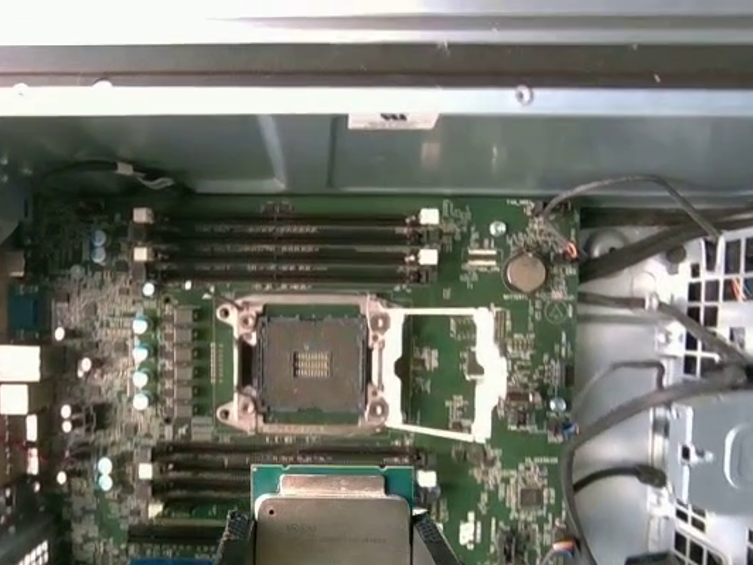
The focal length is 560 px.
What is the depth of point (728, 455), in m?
0.22
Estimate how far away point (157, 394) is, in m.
0.31
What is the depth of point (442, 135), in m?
0.21
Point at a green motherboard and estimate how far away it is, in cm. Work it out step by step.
Location: (239, 332)
Endpoints: (57, 394), (569, 394)
Apparent size = 569 - 57 = 512 px
Actual size ≈ 28.4 cm
Depth = focal length * actual size / apparent size = 560 * 28.4 / 512 = 31.1 cm
